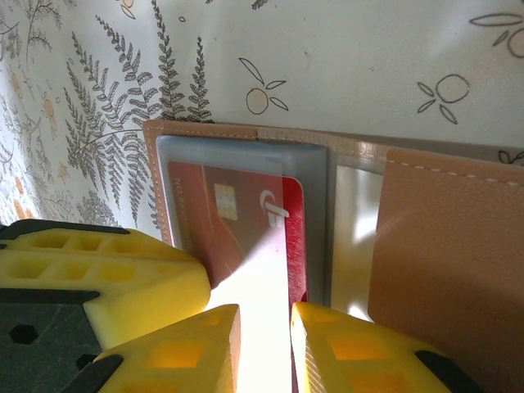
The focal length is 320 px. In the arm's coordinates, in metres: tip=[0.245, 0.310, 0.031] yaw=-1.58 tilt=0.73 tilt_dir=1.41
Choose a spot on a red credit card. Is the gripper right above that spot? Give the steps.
Red credit card: pixel (237, 221)
Where the gripper would land: (277, 310)
Gap right in the picture ≈ -0.014 m
Gap up in the picture ≈ 0.026 m
Picture right, in the arm's axes = (cos(yaw), sin(yaw)) = (cos(-1.58), sin(-1.58)) = (-0.009, -1.000)
Picture up, in the arm's axes = (-sin(yaw), cos(yaw)) = (1.000, -0.009)
Move = gap right · picture right + gap up · picture up = -0.014 · (-0.009, -1.000) + 0.026 · (1.000, -0.009) = (0.026, 0.014) m
New position = tip + move = (0.245, 0.310) + (0.026, 0.014) = (0.271, 0.324) m
Distance to move = √(0.026² + 0.014²) = 0.030 m
Lined up (within 0.02 m)? 0.030 ≥ 0.02, so no
